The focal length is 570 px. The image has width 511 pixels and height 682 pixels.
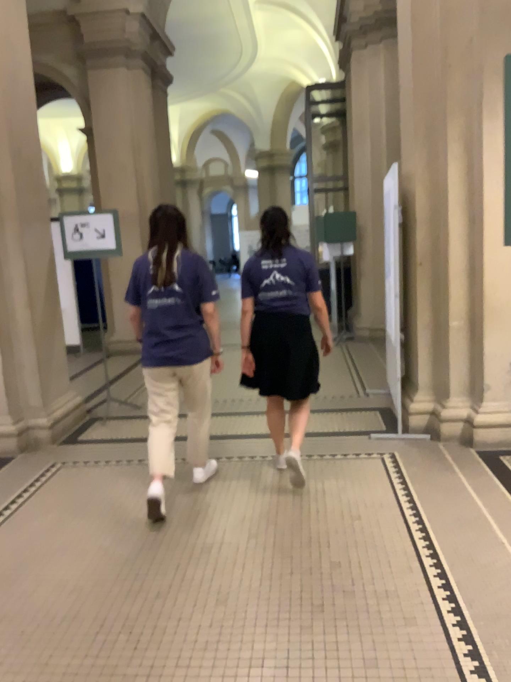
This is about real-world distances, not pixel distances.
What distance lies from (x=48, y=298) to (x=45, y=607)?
283cm

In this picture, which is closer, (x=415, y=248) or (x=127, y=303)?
(x=127, y=303)

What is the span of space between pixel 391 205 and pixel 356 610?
2.69 metres

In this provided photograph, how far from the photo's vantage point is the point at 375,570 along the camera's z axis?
252 centimetres

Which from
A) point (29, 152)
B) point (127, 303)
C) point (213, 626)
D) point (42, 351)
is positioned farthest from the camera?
point (42, 351)

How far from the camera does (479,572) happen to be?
246 centimetres

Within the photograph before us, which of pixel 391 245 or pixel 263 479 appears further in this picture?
pixel 391 245

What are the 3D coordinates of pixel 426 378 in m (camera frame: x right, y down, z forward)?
(1.28, 0.33, 4.27)

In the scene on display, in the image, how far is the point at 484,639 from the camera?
6.80 ft

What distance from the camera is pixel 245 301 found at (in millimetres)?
3465

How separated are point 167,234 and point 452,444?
7.97 ft

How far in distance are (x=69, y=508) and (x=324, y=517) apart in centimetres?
149

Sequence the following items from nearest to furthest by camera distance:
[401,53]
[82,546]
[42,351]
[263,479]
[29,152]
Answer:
[82,546]
[263,479]
[401,53]
[29,152]
[42,351]

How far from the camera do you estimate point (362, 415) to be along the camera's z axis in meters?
4.68

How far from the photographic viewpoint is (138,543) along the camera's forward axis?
114 inches

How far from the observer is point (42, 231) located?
4566mm

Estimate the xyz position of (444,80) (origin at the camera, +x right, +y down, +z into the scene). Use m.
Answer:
(1.26, -1.67, 3.78)

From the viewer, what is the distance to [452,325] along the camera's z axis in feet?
13.3

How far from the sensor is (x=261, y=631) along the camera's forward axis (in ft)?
7.19

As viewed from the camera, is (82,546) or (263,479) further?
(263,479)

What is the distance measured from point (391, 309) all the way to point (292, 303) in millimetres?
1190

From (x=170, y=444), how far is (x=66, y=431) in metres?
1.80

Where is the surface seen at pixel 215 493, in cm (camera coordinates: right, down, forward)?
(-23, 96, 344)
